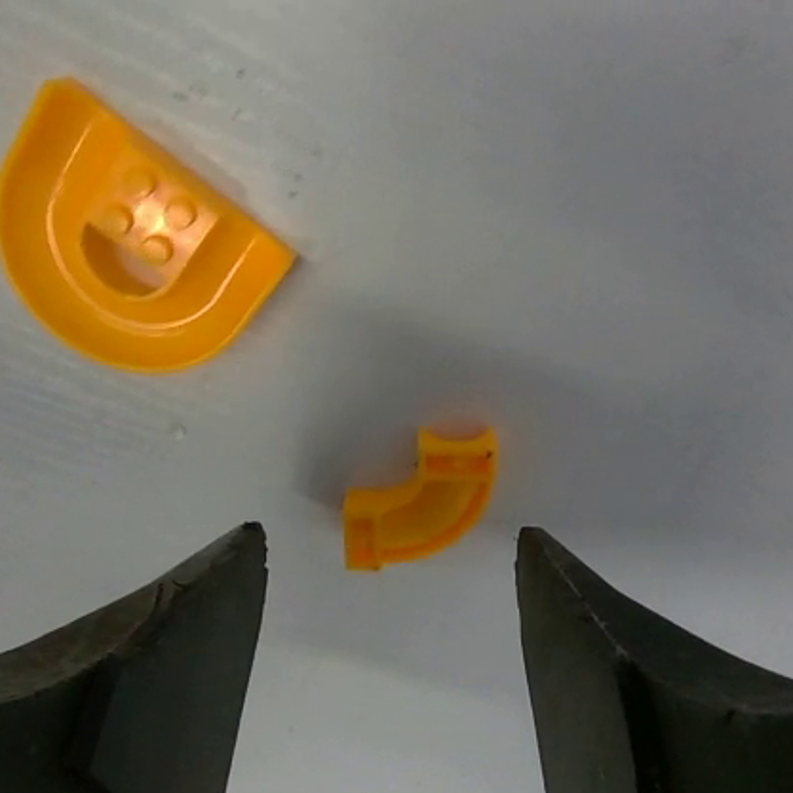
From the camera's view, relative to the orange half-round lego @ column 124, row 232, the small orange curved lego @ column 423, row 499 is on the right.
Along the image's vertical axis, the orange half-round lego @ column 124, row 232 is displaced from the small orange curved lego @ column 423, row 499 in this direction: up.
